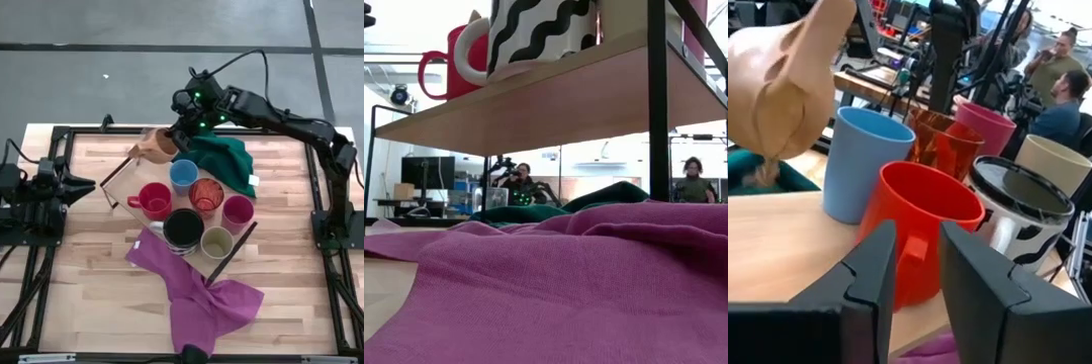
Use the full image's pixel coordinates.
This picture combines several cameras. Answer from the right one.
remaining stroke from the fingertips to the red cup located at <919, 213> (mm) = 102
